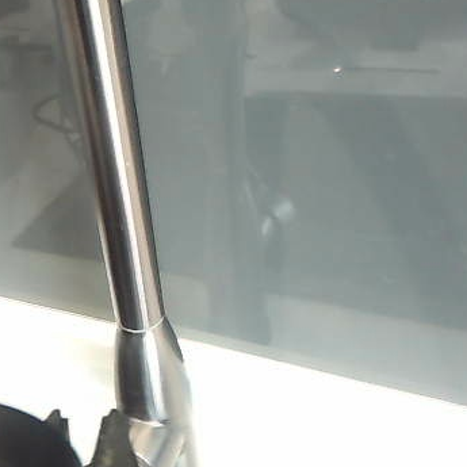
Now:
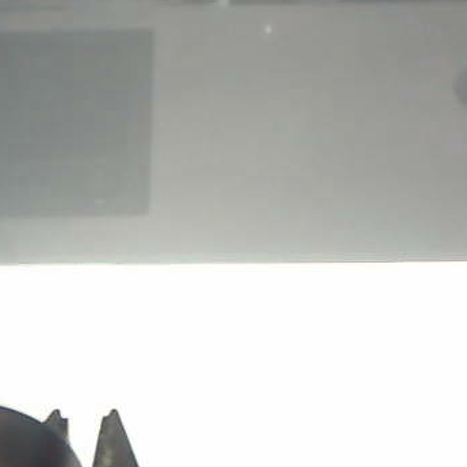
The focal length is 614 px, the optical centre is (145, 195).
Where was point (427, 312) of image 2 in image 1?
out of view
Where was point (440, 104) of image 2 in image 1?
out of view
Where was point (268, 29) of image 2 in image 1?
out of view
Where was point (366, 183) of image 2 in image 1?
out of view
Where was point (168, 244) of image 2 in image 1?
out of view
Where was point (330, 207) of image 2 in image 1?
out of view
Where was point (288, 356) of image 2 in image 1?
out of view
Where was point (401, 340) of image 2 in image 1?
out of view
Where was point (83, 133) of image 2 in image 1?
out of view
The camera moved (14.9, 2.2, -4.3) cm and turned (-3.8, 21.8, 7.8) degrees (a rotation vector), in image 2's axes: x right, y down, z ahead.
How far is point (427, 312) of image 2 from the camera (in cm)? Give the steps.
In image 1: out of view, so can't triangulate
Depth ≈ 42.7 cm
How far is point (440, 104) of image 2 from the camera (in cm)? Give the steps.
In image 1: out of view, so can't triangulate
Depth ≈ 35.3 cm
